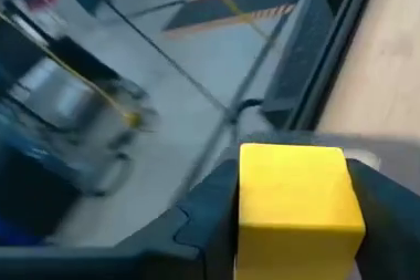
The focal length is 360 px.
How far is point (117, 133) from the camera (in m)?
2.450
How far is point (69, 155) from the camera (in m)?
2.615
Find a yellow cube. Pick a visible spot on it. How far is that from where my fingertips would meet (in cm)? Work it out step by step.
Where the fingertips would meet: at (291, 182), depth ≈ 11.0 cm
Yellow cube: at (296, 207), depth ≈ 8.6 cm
Ahead = object depth − fingertip depth = 8.6 − 11.0 = -2.4 cm
Right of the fingertips ≈ -0.1 cm
Down from the fingertips ≈ 0.2 cm
Straight-line distance = √(ahead² + right² + down²) = √((-2.4)² + (-0.1)² + 0.2²) = 2.4 cm
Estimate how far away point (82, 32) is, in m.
3.979
